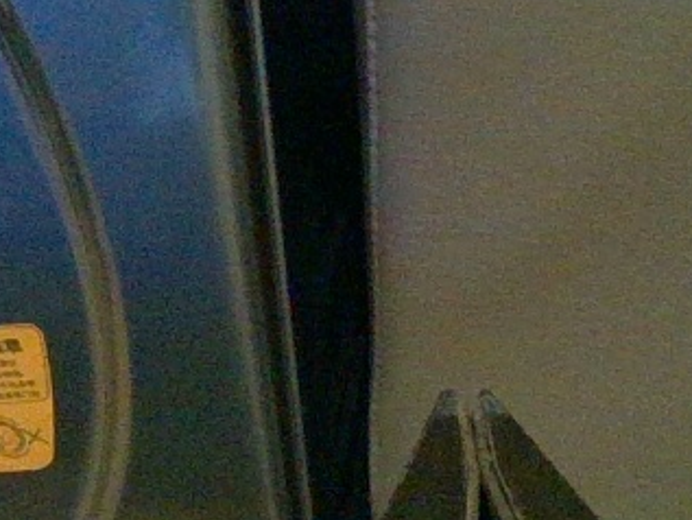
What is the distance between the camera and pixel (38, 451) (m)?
0.285
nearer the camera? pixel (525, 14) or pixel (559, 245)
pixel (525, 14)
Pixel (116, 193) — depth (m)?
0.226
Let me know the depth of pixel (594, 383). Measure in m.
0.262
